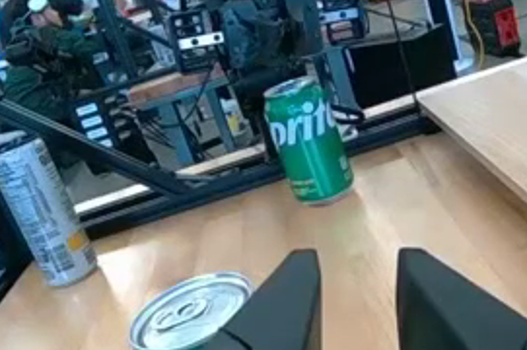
**Question:** Say which is more distant from the camera: the white can near x=22, y=168 or the green can near x=187, y=314.
**Answer:** The white can

**Question:** I need the width of the white can near x=22, y=168. Report lengths in m.
**Answer:** 0.059 meters

**Question:** What's the real length of the white can near x=22, y=168, longest dimension? Report lengths in m.
**Answer:** 0.156 meters

**Question:** Any idea how far the white can near x=22, y=168 is from the green can near x=187, y=314? Report lengths in m.
**Answer:** 0.439 meters

